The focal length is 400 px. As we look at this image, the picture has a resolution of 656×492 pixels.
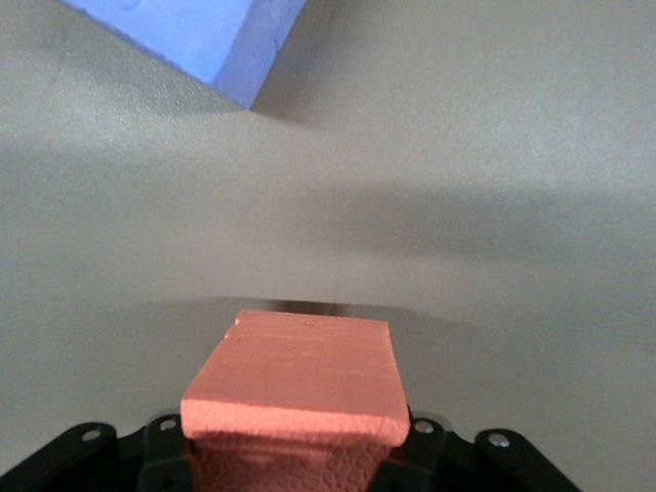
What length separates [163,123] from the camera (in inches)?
6.51

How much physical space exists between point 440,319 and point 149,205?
0.142 m

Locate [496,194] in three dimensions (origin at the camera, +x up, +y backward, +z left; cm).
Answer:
(2.5, -17.7, -7.4)

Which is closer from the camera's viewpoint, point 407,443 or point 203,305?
point 407,443

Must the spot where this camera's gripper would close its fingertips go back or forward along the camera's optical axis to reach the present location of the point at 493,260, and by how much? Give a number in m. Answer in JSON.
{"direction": "forward", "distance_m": 0.020}

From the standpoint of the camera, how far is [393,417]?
0.100 m

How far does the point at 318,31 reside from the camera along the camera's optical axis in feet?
0.525

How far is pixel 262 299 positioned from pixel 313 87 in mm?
95

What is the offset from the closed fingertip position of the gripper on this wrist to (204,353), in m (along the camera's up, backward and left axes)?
(0.013, -0.024, 0.050)

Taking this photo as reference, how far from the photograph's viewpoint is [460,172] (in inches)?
6.87

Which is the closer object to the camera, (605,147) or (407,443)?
(407,443)

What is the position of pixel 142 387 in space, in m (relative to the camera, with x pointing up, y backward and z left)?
(-0.067, -0.191, 0.091)

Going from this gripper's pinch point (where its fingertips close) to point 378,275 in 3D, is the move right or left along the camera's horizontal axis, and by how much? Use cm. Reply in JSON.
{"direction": "right", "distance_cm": 3.2}

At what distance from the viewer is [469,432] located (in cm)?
20.4

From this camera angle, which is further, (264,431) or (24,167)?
(24,167)

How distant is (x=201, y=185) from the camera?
171 millimetres

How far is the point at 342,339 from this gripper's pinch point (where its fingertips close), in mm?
41

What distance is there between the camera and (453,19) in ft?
0.528

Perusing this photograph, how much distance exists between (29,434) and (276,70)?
0.209 metres

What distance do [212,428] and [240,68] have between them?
0.344 feet

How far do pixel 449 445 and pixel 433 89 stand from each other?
13.5 centimetres

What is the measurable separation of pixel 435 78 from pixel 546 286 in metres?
0.109

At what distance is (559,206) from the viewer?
0.589 feet

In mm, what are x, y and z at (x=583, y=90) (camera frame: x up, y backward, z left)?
(69, -169, -108)

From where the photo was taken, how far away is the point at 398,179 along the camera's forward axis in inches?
6.86
